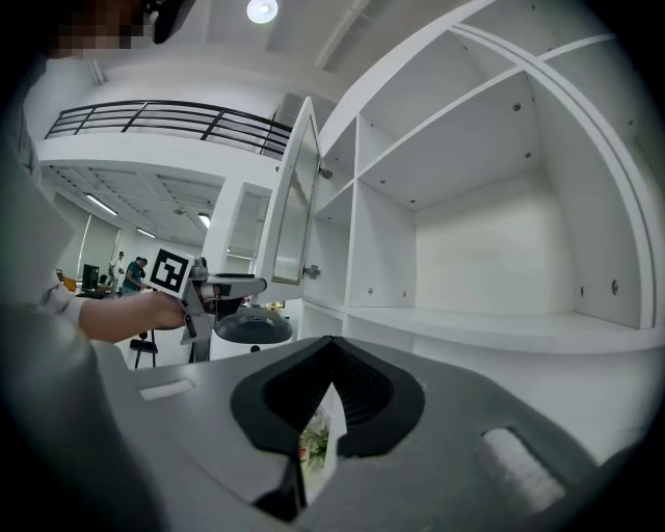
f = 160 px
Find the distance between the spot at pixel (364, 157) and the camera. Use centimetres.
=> 37.9
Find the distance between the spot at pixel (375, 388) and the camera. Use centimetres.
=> 6.2
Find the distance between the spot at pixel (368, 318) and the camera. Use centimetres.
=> 25.1
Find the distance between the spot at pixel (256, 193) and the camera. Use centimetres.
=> 169.2
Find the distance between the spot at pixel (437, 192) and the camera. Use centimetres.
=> 34.9
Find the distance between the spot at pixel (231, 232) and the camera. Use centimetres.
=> 143.9
